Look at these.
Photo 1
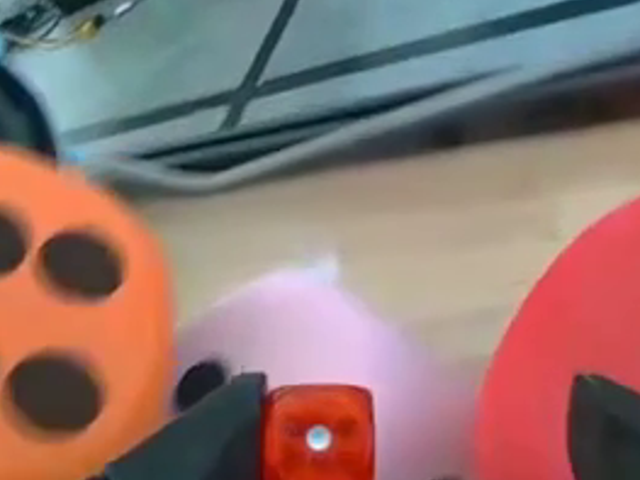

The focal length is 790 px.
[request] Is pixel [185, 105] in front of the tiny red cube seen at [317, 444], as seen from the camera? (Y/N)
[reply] N.
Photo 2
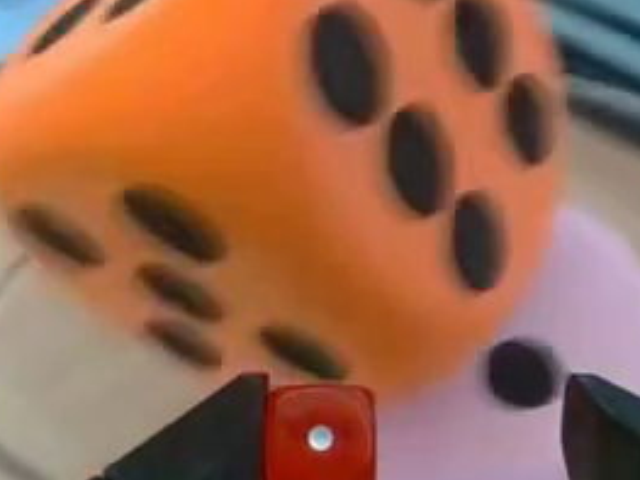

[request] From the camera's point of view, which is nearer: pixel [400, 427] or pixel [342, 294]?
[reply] pixel [342, 294]
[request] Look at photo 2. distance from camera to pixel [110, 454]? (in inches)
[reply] 9.7
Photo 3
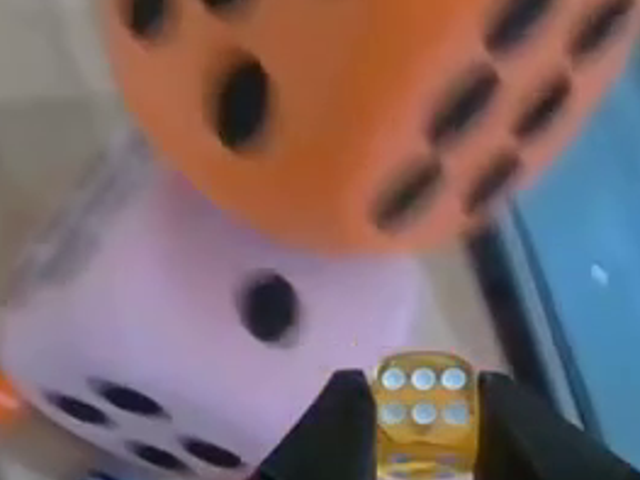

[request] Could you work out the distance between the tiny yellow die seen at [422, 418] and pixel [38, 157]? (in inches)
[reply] 7.0
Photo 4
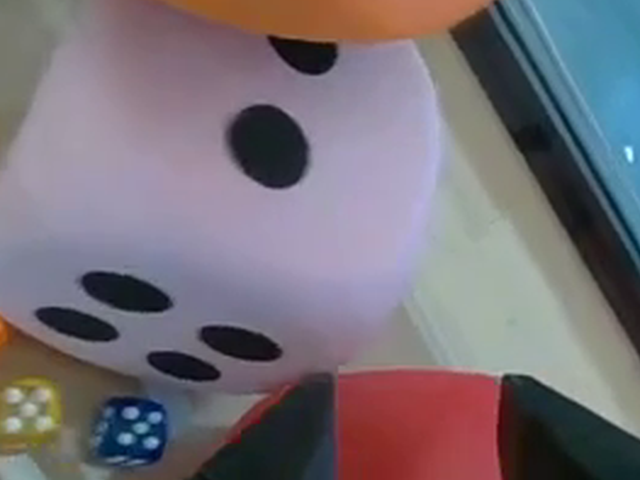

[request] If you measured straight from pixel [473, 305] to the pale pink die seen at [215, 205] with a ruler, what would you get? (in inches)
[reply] 6.4
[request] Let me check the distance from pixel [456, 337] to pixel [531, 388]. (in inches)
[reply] 6.7
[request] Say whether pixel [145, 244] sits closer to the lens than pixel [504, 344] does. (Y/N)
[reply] Y.
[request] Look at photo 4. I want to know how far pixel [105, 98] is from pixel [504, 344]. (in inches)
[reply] 7.5
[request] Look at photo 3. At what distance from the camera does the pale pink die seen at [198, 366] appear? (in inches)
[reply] 6.7
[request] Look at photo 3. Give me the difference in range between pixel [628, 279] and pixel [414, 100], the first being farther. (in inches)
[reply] 72.7
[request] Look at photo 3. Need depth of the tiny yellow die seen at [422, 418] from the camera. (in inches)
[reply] 4.0
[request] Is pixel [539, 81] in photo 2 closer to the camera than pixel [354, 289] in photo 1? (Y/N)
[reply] Y.
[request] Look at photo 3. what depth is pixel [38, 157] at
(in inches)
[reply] 9.5
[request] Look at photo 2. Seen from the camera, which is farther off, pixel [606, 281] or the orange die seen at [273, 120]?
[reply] pixel [606, 281]
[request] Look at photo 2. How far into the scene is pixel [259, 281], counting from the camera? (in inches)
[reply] 4.4
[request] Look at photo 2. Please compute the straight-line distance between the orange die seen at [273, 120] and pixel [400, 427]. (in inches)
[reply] 3.2
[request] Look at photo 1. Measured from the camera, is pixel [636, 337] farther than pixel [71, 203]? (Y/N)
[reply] N.
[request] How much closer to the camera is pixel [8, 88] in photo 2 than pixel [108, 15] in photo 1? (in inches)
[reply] 120.1
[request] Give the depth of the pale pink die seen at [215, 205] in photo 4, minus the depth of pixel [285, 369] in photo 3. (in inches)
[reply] -1.7
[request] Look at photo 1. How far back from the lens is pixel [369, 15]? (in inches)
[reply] 82.1
